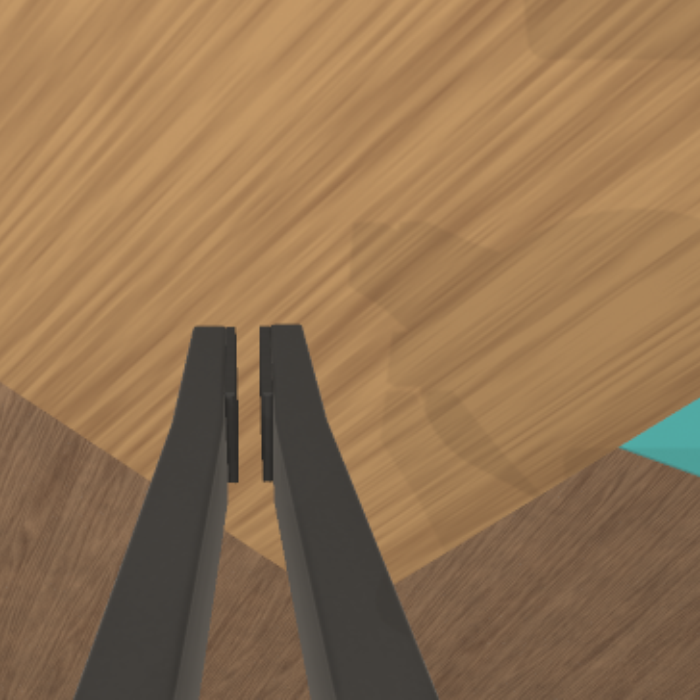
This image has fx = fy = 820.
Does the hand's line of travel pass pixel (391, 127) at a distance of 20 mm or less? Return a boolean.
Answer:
false
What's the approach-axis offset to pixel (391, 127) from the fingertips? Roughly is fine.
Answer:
around 77 mm
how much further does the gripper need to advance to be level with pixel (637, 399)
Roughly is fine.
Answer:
around 77 mm
